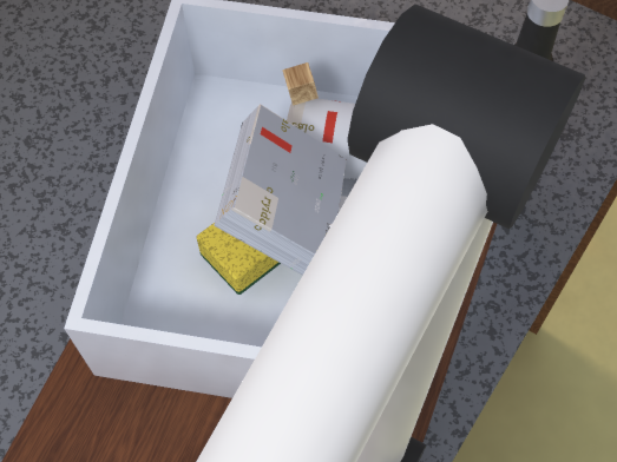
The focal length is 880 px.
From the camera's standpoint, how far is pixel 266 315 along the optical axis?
909mm

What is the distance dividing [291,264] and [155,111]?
0.760 feet

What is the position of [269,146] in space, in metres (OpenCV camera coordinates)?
(-0.037, -0.080, 0.843)

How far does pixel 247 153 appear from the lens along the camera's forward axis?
821mm

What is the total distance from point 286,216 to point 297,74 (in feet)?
0.615

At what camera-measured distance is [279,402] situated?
0.931ft

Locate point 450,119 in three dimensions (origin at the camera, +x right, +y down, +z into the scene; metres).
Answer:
(0.050, -0.039, 0.311)

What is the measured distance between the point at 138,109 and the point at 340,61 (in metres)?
0.242

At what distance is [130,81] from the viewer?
106.4cm

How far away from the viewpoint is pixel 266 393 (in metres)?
0.288

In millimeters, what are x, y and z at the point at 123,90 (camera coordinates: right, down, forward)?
(-220, -167, 1058)

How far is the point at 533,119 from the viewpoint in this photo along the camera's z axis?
0.995ft

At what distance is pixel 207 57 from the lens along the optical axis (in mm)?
1034

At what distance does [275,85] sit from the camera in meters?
1.056

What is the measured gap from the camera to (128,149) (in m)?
0.870
